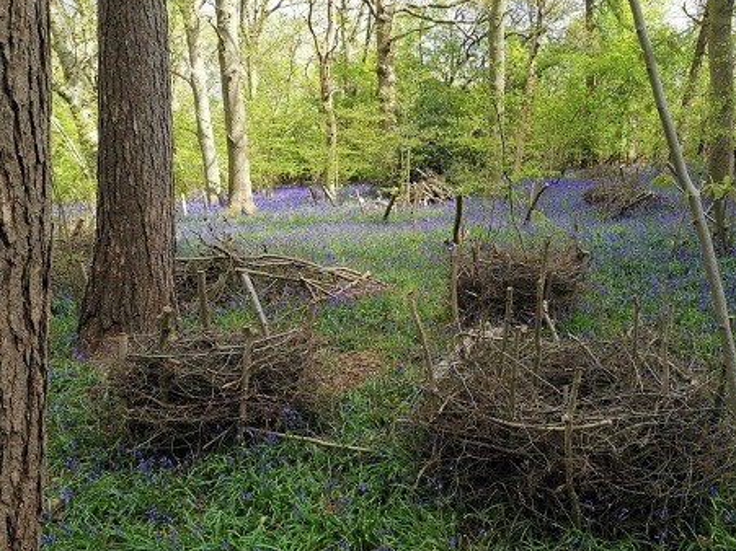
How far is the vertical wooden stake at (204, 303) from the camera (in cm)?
392.2
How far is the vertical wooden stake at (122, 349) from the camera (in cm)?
364.1
